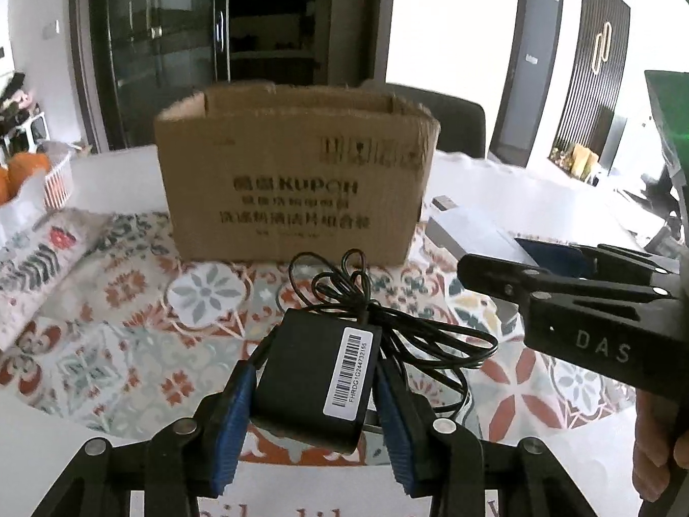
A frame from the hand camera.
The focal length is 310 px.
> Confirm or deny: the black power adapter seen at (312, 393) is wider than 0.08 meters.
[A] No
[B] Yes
A
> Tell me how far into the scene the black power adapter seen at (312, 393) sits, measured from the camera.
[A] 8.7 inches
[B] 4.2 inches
B
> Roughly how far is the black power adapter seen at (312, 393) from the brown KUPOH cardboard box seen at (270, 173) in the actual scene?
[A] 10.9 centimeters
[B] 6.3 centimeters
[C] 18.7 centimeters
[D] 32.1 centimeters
C
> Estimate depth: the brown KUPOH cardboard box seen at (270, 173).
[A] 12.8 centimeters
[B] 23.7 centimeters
B
